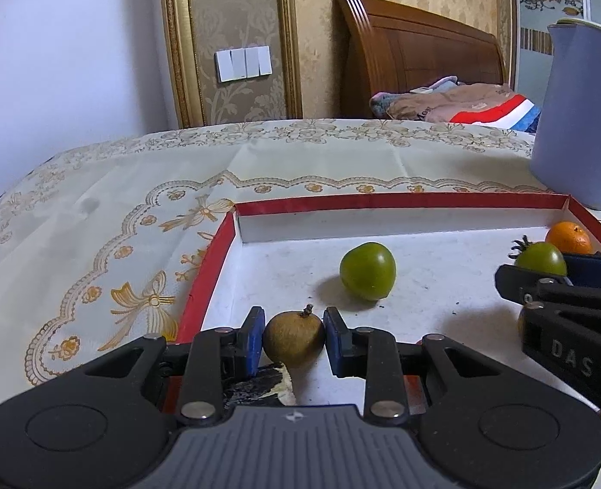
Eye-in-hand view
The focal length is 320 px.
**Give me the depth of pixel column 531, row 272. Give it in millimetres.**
around 126mm

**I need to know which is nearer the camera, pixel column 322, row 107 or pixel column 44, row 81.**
pixel column 44, row 81

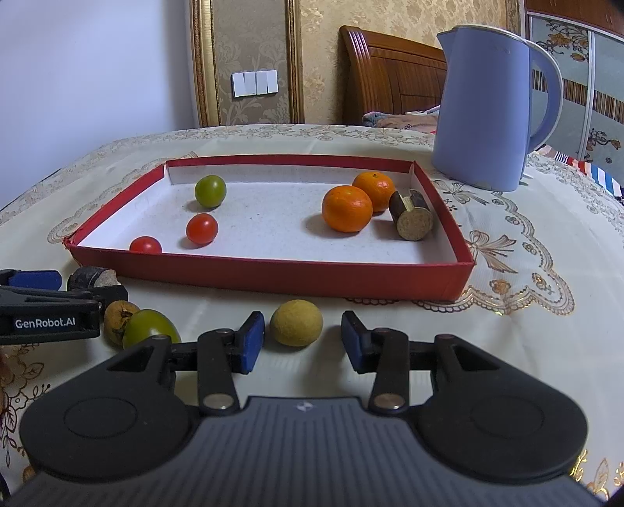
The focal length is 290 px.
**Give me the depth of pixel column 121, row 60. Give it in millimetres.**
around 683mm

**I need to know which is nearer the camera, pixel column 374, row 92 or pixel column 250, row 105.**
pixel column 250, row 105

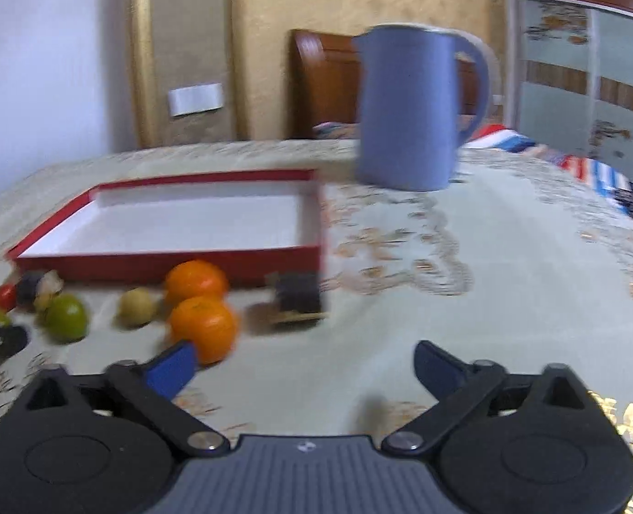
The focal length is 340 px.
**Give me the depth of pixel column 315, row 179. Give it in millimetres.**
around 404mm

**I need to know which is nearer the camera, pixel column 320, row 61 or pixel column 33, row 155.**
pixel column 33, row 155

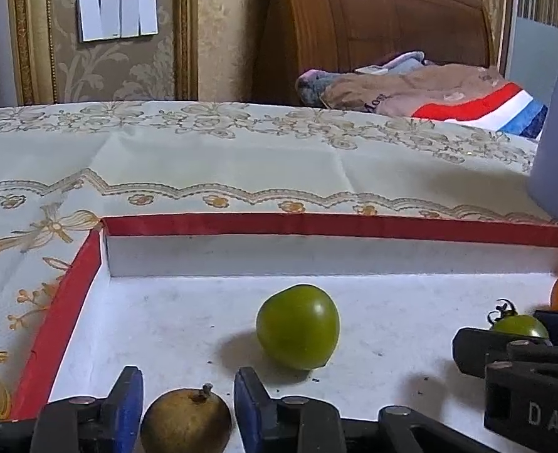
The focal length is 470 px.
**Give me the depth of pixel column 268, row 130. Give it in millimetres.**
around 478mm

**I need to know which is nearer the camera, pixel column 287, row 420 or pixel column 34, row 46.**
pixel column 287, row 420

